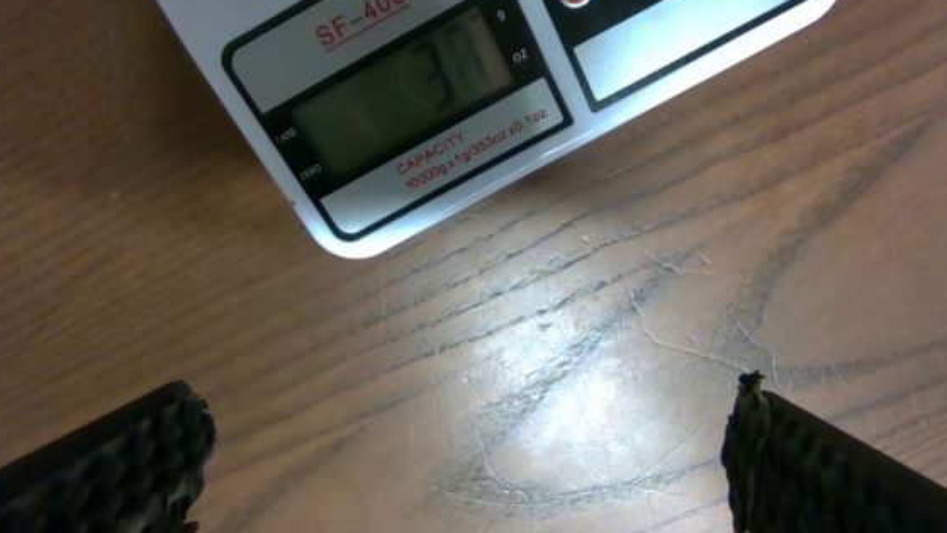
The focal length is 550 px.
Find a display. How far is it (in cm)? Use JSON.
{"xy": [379, 109], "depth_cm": 13.5}
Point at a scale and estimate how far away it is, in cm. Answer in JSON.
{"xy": [421, 51], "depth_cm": 13.2}
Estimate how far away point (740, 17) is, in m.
0.14
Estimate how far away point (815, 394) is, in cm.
18.0
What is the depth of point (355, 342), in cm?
17.0
